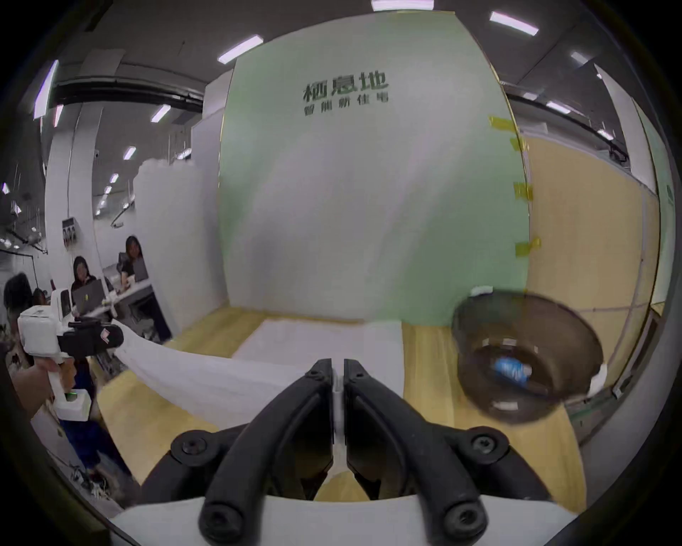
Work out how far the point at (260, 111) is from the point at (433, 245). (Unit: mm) 834 millimeters.
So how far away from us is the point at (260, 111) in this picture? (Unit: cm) 60.9 centimeters.
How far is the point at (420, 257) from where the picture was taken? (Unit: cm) 57.1 centimeters.
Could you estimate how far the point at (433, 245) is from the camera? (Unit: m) 0.552 meters.
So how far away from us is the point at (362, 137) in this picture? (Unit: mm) 543 millimeters.
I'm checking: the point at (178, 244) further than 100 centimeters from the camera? No.
